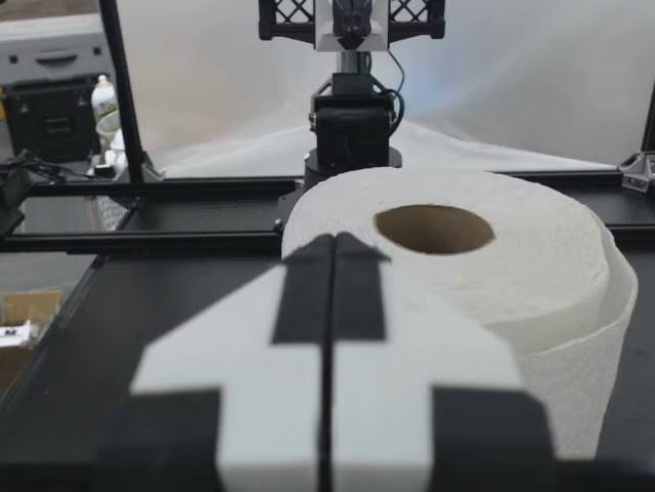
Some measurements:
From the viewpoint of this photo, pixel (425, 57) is 105.5 centimeters away.
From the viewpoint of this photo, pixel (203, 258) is 80.4 centimeters away.
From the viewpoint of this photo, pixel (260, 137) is 110.1 centimeters away.
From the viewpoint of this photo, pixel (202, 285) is 74.6 centimeters away.
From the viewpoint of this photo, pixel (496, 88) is 107.3 centimeters away.
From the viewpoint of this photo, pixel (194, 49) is 101.1 centimeters away.
